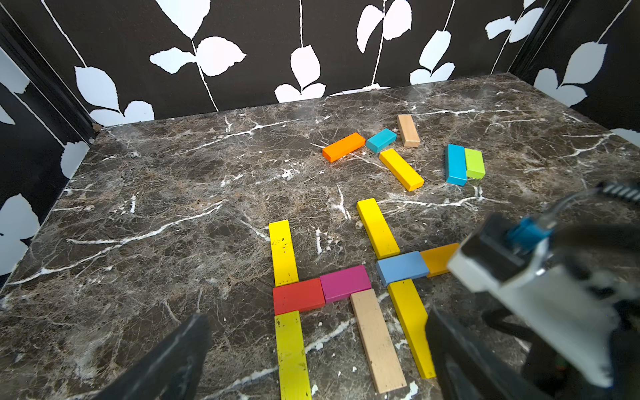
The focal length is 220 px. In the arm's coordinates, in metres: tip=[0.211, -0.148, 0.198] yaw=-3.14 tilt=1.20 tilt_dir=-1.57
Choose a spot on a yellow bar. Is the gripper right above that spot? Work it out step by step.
Yellow bar: at (292, 359)
Where the gripper would land: (313, 372)
Offset right in the image ≈ -0.023 m
Offset up in the image ≈ 0.009 m
Image right, in the arm's axes = (cos(yaw), sin(yaw)) = (cos(-3.14), sin(-3.14)) = (-1.000, -0.002)
Image up, in the arm's axes = (-sin(yaw), cos(yaw)) = (0.002, -1.000)
Move = offset right * image right + offset up * image up = -0.023 * (-1.000, -0.002) + 0.009 * (0.002, -1.000) = (0.023, -0.009) m
New position = tip + move = (0.211, -0.148) + (0.023, -0.009) = (0.234, -0.157) m
Distance to move = sqrt(0.023^2 + (-0.009)^2) = 0.025 m
Lined up (within 0.02 m)? 0.025 >= 0.02, so no
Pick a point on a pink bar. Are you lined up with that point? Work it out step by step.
Pink bar: at (350, 281)
Where the gripper would land: (313, 372)
Offset right in the image ≈ 0.044 m
Offset up in the image ≈ 0.085 m
Image right, in the arm's axes = (cos(yaw), sin(yaw)) = (cos(-3.14), sin(-3.14)) = (-1.000, -0.002)
Image up, in the arm's axes = (-sin(yaw), cos(yaw)) = (0.002, -1.000)
Move = offset right * image right + offset up * image up = 0.044 * (-1.000, -0.002) + 0.085 * (0.002, -1.000) = (-0.044, -0.085) m
New position = tip + move = (0.211, -0.148) + (-0.044, -0.085) = (0.167, -0.233) m
Distance to move = sqrt((-0.044)^2 + (-0.085)^2) = 0.096 m
Lined up (within 0.02 m)? 0.096 >= 0.02, so no
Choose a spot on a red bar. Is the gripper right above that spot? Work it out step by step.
Red bar: at (301, 296)
Where the gripper would land: (313, 372)
Offset right in the image ≈ -0.016 m
Offset up in the image ≈ 0.067 m
Image right, in the arm's axes = (cos(yaw), sin(yaw)) = (cos(-3.14), sin(-3.14)) = (-1.000, -0.002)
Image up, in the arm's axes = (-sin(yaw), cos(yaw)) = (0.002, -1.000)
Move = offset right * image right + offset up * image up = -0.016 * (-1.000, -0.002) + 0.067 * (0.002, -1.000) = (0.016, -0.067) m
New position = tip + move = (0.211, -0.148) + (0.016, -0.067) = (0.227, -0.215) m
Distance to move = sqrt(0.016^2 + (-0.067)^2) = 0.069 m
Lined up (within 0.02 m)? 0.069 >= 0.02, so no
